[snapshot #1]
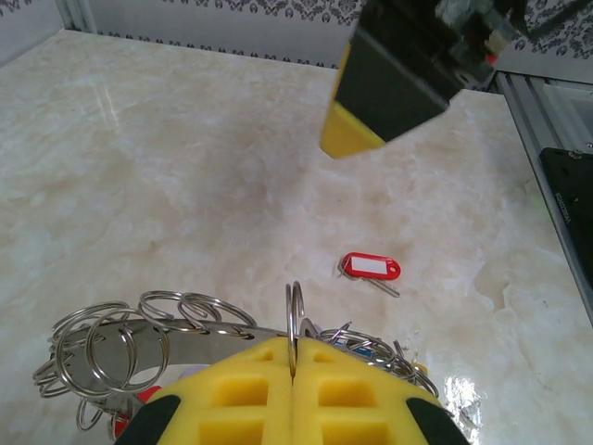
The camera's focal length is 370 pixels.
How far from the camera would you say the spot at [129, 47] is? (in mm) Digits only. 567
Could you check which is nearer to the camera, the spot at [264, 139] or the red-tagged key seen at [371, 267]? red-tagged key seen at [371, 267]
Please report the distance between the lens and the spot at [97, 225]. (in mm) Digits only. 322
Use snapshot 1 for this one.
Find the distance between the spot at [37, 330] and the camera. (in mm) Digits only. 255
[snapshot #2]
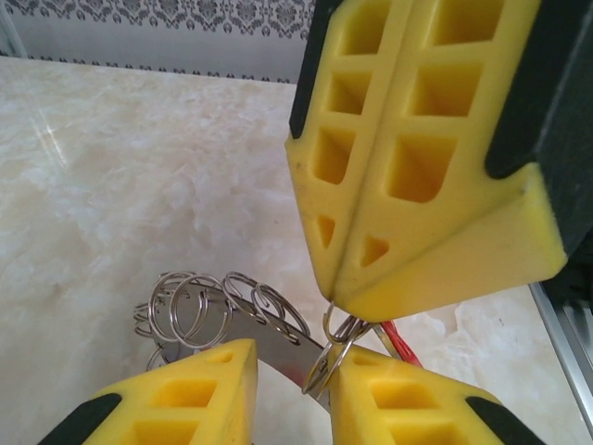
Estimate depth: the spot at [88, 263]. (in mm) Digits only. 285
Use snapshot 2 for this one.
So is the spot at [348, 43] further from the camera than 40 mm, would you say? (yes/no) yes
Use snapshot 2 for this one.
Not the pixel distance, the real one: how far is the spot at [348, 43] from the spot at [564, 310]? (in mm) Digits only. 299
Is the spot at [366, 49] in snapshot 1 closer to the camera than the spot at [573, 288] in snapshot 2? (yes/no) yes
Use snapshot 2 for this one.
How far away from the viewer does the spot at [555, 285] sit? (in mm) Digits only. 283
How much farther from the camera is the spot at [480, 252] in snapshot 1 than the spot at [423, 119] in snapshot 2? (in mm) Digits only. 270
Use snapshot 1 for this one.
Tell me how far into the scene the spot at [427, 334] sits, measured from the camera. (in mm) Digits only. 270
